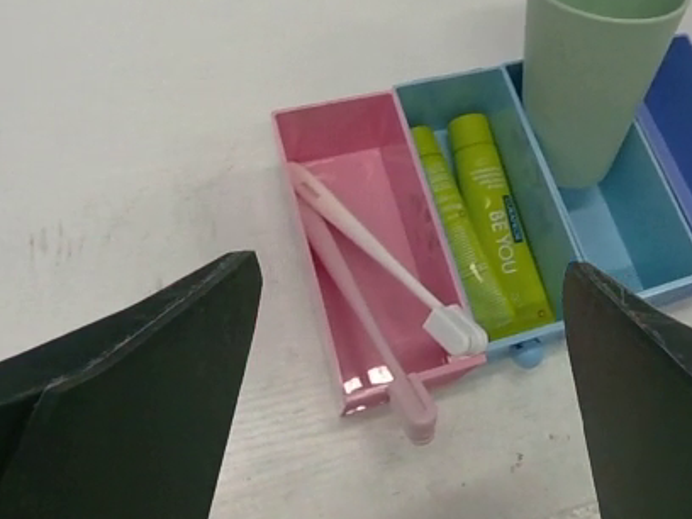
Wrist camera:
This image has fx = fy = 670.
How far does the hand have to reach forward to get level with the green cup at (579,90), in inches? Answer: ~7.7 inches
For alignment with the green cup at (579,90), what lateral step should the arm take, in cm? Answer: 8.3 centimetres to the right
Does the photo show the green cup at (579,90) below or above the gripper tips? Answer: above
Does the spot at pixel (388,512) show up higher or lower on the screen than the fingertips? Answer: lower
